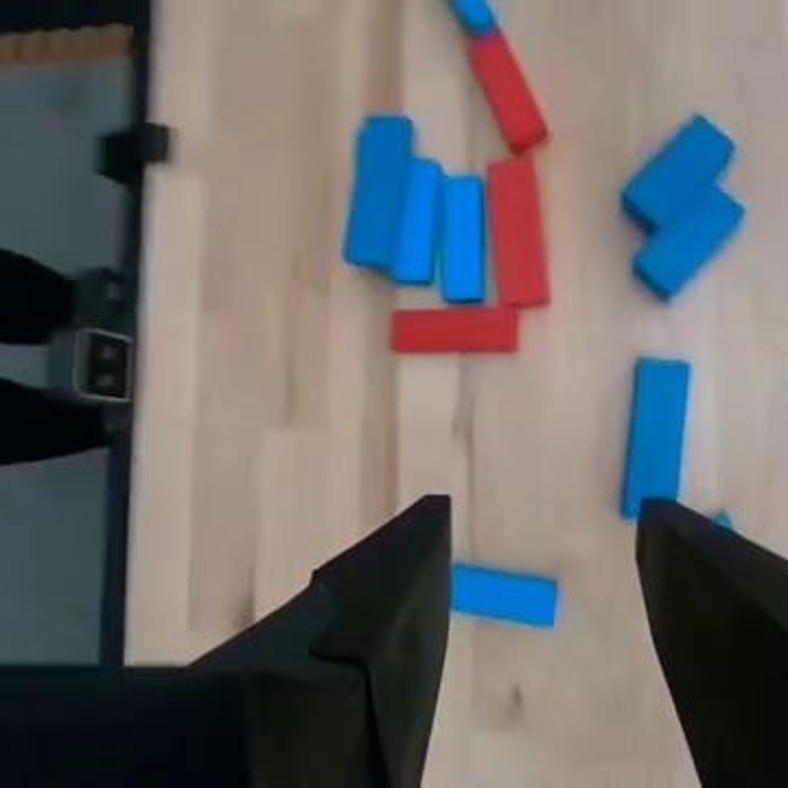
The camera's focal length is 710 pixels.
- Which side border of the image, left or right, has more space between it and the red block seen at column 515, row 206? Answer in JSON.
- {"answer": "left"}
- If the picture were rotated 90 degrees to the left, would the red block seen at column 515, row 206 sit above or below the blue block seen at column 662, row 375? Answer in JSON.
- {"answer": "below"}
